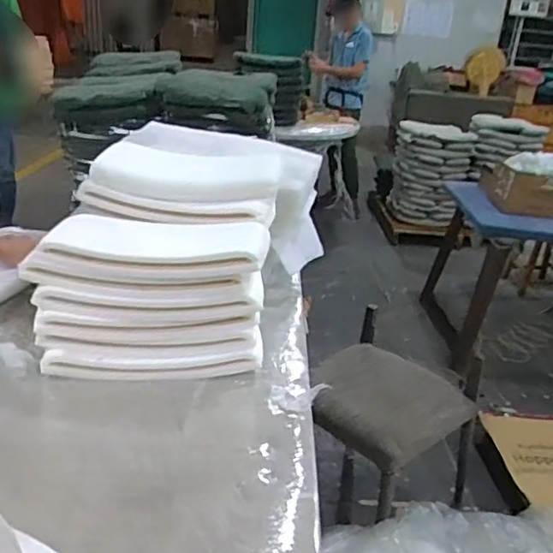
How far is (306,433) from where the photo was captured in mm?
1140

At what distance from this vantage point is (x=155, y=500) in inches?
36.72

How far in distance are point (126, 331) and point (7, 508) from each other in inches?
16.73

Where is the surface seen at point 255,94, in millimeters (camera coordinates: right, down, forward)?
(-82, -709, 2268)

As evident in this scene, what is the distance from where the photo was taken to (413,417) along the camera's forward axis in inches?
69.86

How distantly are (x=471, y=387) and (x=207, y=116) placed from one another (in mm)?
1410

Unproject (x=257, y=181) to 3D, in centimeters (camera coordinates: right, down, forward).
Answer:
(-4.4, -21.8, 134.0)

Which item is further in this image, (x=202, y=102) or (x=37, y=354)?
(x=202, y=102)

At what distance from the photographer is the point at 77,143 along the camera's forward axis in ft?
8.116

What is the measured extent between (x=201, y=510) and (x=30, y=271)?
58.2 cm

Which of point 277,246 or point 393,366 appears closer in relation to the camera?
point 277,246

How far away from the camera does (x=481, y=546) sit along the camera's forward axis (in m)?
1.564

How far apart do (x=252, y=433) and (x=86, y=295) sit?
1.422ft

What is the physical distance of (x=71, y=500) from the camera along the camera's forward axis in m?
0.900

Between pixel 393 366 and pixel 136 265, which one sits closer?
pixel 136 265

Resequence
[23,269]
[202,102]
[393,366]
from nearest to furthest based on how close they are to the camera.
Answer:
[23,269] < [393,366] < [202,102]

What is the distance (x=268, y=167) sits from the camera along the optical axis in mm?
1354

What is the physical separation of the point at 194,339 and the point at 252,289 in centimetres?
16.2

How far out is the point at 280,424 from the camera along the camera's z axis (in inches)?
45.24

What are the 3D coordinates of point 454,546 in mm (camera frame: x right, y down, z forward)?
(481, 731, 1573)

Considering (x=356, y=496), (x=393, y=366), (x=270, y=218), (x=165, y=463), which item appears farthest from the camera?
(x=356, y=496)

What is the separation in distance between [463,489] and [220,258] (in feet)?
4.344

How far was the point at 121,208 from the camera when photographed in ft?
4.556
